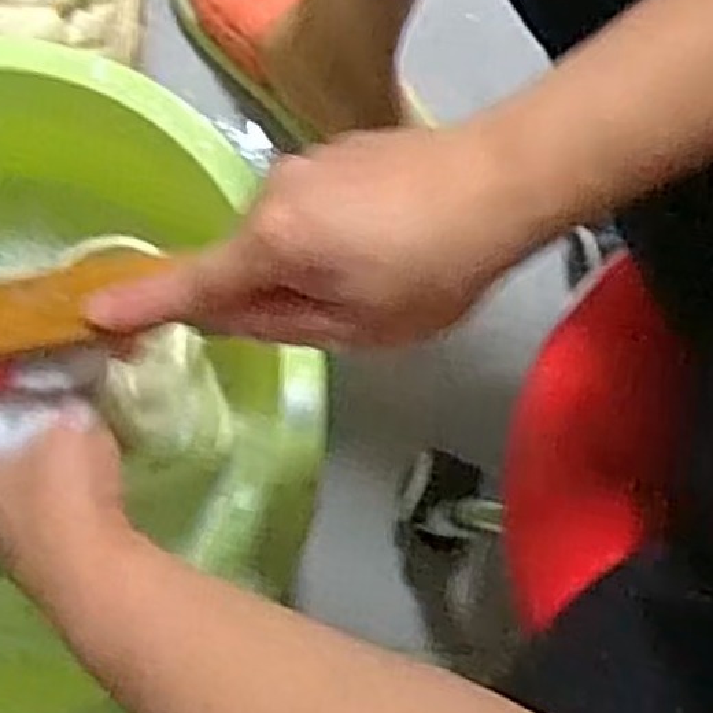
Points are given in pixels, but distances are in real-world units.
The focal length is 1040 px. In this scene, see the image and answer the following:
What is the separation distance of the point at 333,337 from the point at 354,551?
364 millimetres

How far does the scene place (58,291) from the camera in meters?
0.398

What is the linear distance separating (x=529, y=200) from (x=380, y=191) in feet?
0.159

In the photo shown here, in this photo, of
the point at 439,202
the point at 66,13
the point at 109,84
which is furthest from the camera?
the point at 66,13

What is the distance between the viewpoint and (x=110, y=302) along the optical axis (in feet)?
1.224

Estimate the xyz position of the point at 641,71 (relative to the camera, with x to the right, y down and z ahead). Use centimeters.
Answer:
(8.8, -8.8, 32.4)

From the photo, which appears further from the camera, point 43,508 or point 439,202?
point 43,508

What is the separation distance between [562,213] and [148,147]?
0.369m

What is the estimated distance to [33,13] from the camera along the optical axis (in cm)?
63.7

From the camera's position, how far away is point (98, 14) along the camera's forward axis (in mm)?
664

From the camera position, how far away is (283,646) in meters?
0.339

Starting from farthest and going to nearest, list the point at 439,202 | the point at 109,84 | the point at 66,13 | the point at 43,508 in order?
the point at 66,13 → the point at 109,84 → the point at 43,508 → the point at 439,202

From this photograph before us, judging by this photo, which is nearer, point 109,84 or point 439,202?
point 439,202

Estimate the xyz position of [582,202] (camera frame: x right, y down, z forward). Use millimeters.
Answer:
(70, -49, 330)

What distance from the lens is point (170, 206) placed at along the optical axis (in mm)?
682

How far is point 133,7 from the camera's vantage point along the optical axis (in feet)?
2.306

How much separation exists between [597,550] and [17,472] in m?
0.241

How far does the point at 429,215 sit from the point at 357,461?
0.391m

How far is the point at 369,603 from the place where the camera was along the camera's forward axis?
0.690 meters

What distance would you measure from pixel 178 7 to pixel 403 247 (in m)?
0.478

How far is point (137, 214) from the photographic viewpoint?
2.257ft

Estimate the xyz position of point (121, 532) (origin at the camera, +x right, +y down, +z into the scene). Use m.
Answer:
(-0.087, 0.064, 0.386)

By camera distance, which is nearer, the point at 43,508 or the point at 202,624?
the point at 202,624
